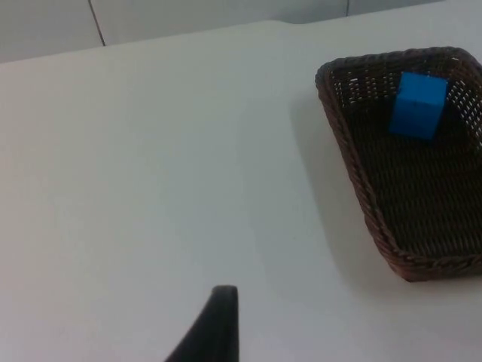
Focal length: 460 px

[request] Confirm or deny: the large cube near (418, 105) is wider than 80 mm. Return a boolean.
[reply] false
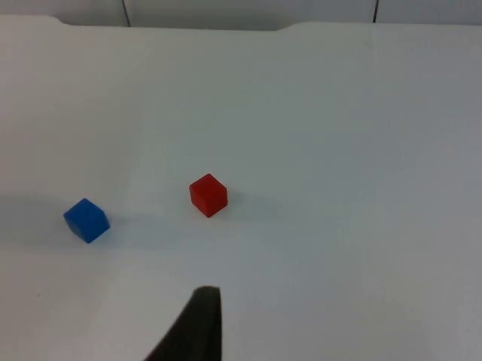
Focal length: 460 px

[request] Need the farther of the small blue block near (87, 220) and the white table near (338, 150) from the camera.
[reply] white table
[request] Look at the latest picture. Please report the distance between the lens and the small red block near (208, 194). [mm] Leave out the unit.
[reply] 480
